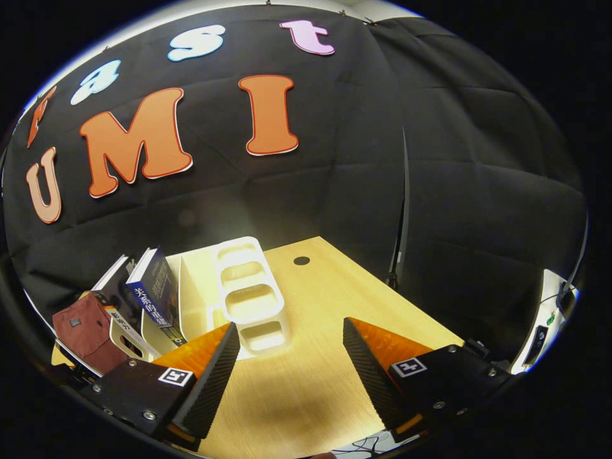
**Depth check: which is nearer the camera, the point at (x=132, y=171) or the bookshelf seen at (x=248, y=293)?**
bookshelf seen at (x=248, y=293)

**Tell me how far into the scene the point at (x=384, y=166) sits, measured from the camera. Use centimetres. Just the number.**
76.2

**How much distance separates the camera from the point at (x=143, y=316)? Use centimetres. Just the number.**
25.5

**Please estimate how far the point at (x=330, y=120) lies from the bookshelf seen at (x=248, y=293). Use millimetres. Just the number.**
646

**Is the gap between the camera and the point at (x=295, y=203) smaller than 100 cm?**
Yes.

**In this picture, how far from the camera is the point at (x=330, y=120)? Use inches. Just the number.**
24.3

